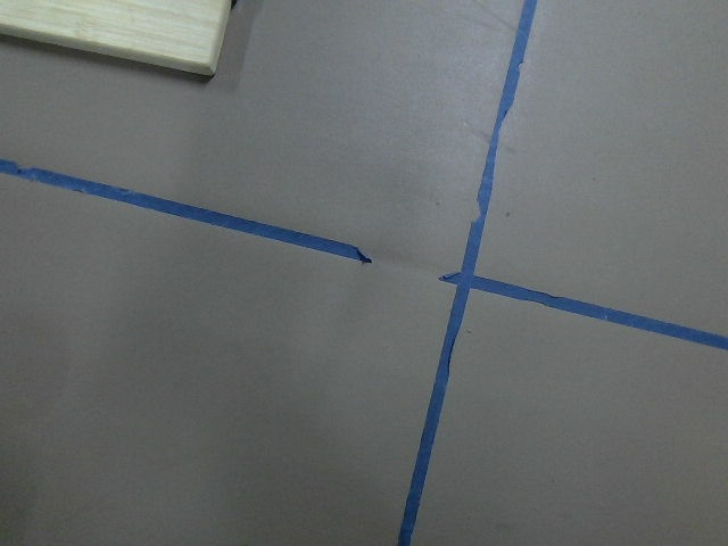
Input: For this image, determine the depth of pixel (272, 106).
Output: Pixel (272, 106) sits 15.9 in from the camera.
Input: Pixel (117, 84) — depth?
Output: The camera sees pixel (117, 84) at a depth of 15.7 in.
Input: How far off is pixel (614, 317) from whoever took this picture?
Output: The camera is separated from pixel (614, 317) by 15.9 in.
